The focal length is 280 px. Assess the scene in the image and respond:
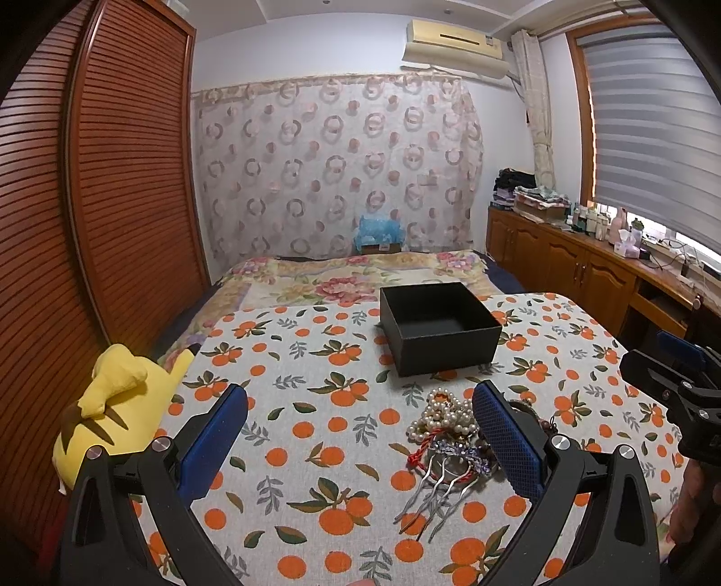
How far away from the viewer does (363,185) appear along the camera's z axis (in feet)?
6.657

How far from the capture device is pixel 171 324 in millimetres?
853

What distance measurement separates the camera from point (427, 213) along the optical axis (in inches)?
83.92

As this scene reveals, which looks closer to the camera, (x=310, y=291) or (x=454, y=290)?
(x=454, y=290)

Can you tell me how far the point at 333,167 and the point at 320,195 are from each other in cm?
25.0

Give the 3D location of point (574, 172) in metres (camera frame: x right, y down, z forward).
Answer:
(1.609, -1.004, 1.427)

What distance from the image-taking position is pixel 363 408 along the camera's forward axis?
277 millimetres

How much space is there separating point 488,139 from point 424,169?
0.679m

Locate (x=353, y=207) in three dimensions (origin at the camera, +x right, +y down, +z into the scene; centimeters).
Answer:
(-5.7, -78.8, 209.6)

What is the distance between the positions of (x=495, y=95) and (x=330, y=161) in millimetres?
1597

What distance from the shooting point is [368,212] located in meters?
2.129

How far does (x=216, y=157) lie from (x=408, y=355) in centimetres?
225.6

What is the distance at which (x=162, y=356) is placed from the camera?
0.687m

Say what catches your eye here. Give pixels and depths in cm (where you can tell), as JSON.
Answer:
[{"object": "silver hair comb", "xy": [439, 486], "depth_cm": 19.3}, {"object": "slatted wooden wardrobe", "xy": [90, 225]}, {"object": "yellow plush toy", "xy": [114, 405]}, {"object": "floral bedspread", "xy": [351, 279], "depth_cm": 134.4}]

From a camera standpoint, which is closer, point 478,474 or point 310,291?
point 478,474

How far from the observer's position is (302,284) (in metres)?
1.311

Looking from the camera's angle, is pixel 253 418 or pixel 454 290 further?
pixel 454 290

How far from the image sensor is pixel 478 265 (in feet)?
4.680
